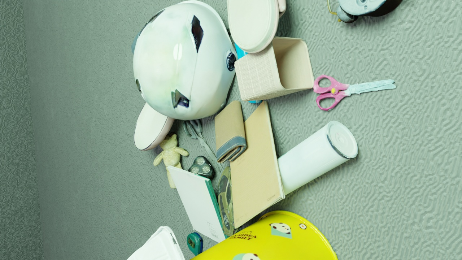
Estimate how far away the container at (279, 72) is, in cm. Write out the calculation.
Edge pixels: (236, 76), (310, 59)
True size across the line of sight ≈ 13.7 cm
Apparent size = √((310 - 236)² + (76 - 59)²) = 76 px
Focal length ≈ 330 px
Distance = focal length · true size / apparent size = 330 · 13.7 / 76 = 59.5 cm
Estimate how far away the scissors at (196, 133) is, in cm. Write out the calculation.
Edge pixels: (196, 119), (221, 172)
True size across the line of sight ≈ 14.8 cm
Apparent size = √((221 - 196)² + (172 - 119)²) = 59 px
Distance = focal length · true size / apparent size = 330 · 14.8 / 59 = 82.8 cm
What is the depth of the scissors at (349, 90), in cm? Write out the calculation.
Edge pixels: (317, 105), (394, 80)
True size across the line of sight ≈ 12.8 cm
Apparent size = √((394 - 317)² + (105 - 80)²) = 81 px
Distance = focal length · true size / apparent size = 330 · 12.8 / 81 = 52.1 cm
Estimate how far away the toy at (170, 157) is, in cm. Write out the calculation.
Edge pixels: (174, 134), (172, 188)
True size across the line of sight ≈ 14.9 cm
Apparent size = √((174 - 172)² + (188 - 134)²) = 54 px
Distance = focal length · true size / apparent size = 330 · 14.9 / 54 = 91.1 cm
